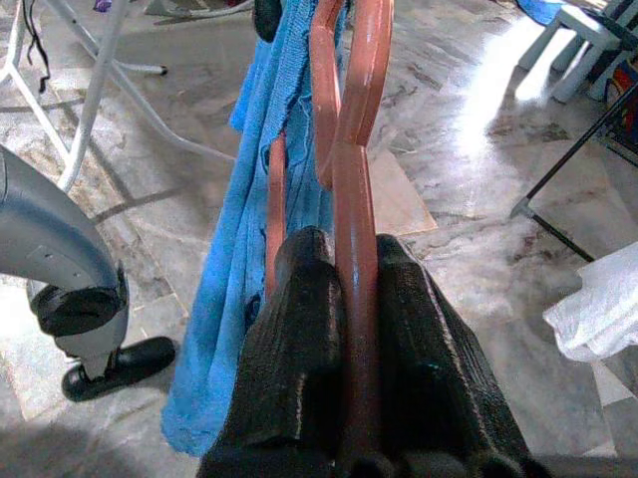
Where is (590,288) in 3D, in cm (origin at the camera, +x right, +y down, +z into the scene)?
(49.2, 9.4, 73.0)

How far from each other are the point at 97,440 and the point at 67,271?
43.6 cm

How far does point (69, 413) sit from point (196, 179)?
573 millimetres

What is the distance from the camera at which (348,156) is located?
86mm

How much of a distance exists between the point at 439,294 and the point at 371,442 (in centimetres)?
2.6

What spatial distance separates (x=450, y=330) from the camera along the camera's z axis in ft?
0.202

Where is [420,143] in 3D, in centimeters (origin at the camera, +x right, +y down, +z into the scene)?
(33.0, -30.1, 131.4)

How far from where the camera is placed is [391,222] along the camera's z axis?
3.534 feet

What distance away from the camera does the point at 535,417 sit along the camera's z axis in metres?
0.849

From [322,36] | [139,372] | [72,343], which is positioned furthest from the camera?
[139,372]

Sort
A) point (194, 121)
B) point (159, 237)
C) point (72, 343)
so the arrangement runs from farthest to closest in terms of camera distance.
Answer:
point (194, 121), point (159, 237), point (72, 343)

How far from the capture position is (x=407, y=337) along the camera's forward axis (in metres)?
0.060

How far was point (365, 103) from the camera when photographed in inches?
3.45

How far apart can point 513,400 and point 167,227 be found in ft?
2.792

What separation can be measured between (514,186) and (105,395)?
1.241 m

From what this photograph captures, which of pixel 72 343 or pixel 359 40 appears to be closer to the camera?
pixel 359 40

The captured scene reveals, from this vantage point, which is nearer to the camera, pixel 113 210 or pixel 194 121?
pixel 113 210

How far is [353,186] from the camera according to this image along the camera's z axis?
80 millimetres

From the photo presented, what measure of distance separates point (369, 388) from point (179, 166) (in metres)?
1.064

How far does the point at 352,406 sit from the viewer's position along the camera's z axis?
0.207 feet

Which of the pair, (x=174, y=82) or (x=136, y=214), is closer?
(x=136, y=214)

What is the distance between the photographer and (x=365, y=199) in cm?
7.8

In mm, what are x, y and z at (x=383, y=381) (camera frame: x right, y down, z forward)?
(10, 23, 63)
